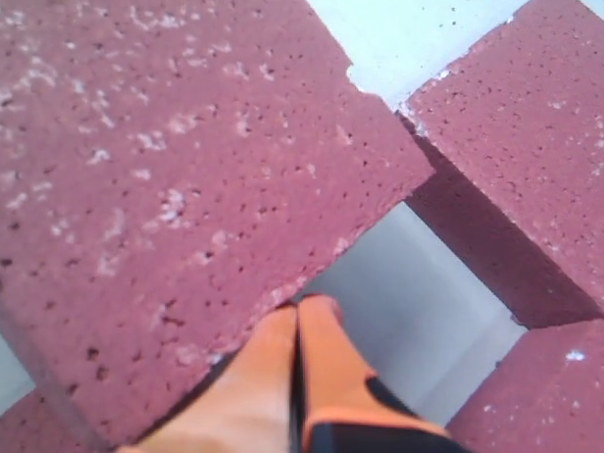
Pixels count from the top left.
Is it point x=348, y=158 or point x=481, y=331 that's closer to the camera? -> point x=348, y=158
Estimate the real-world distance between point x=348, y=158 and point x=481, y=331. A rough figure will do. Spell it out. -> five inches
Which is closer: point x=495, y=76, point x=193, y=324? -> point x=193, y=324
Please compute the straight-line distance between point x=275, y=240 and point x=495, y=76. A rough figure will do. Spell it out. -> six inches
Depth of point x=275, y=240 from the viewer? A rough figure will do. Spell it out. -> four inches
